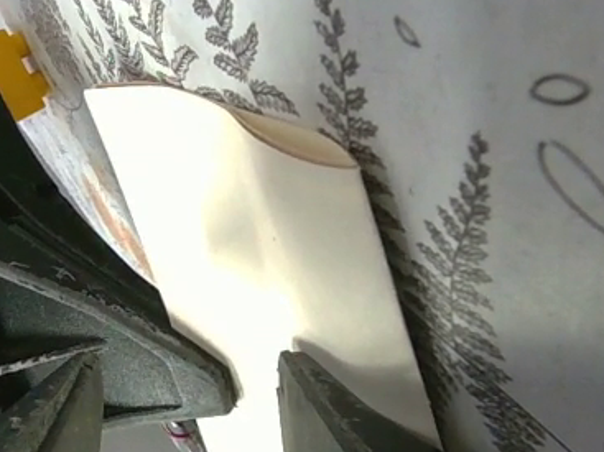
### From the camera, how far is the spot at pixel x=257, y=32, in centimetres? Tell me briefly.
Looks like 8.9 cm.

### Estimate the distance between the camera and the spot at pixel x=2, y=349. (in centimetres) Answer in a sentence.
The camera is 19.0 cm from the spot at pixel x=2, y=349.

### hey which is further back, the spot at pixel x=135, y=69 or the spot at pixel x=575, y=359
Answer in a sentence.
I think the spot at pixel x=135, y=69.

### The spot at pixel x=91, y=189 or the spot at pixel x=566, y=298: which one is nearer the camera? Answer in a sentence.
The spot at pixel x=566, y=298 is the nearer one.

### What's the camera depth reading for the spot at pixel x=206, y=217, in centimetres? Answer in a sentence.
The camera is 14.0 cm from the spot at pixel x=206, y=217.

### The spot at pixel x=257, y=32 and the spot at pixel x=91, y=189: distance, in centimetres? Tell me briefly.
About 24.3 cm.

